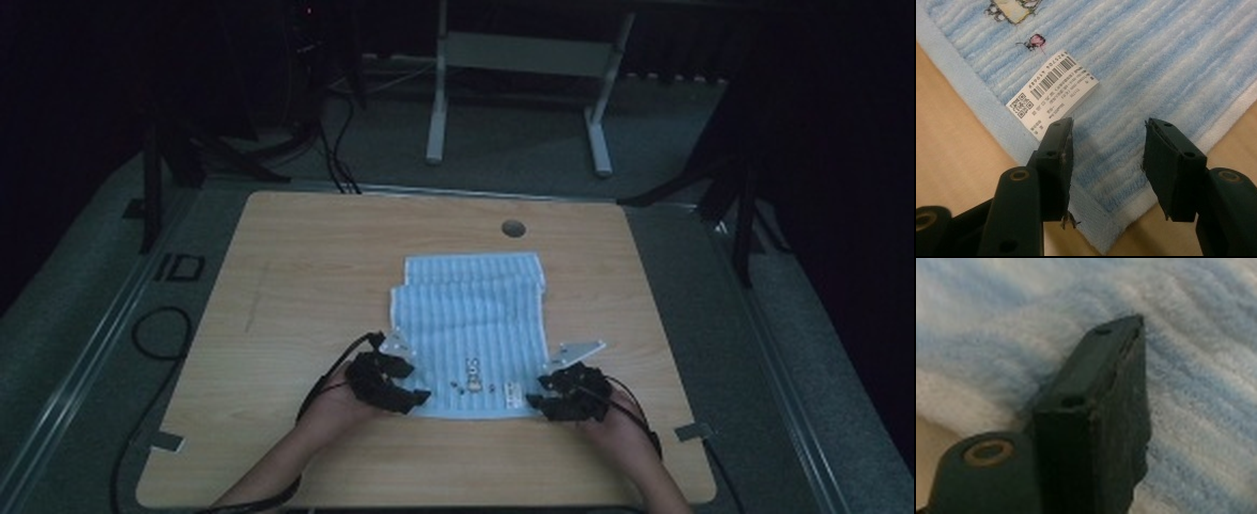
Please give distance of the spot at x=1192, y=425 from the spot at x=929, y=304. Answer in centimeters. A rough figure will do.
8 centimeters.
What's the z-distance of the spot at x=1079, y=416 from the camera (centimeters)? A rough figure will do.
7 centimeters.
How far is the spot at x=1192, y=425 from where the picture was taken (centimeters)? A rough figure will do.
11 centimeters.
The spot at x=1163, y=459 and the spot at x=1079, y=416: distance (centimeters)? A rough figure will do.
4 centimeters.
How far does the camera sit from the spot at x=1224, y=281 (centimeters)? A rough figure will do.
12 centimeters.
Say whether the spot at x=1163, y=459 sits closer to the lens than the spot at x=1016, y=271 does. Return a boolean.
True
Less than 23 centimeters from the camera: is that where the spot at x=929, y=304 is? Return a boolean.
True
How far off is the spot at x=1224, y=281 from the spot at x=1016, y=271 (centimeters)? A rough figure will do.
6 centimeters.
